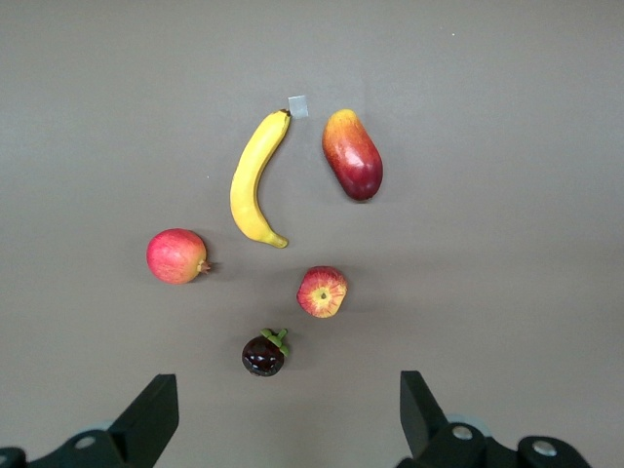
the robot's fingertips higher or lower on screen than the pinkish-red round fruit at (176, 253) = Lower
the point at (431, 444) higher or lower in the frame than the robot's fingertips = Lower
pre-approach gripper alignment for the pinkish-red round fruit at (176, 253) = Left 17.2 cm; up 1.2 cm
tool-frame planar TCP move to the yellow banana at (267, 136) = Left 5.3 cm; up 16.6 cm
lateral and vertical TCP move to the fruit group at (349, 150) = Right 5.3 cm; up 14.5 cm
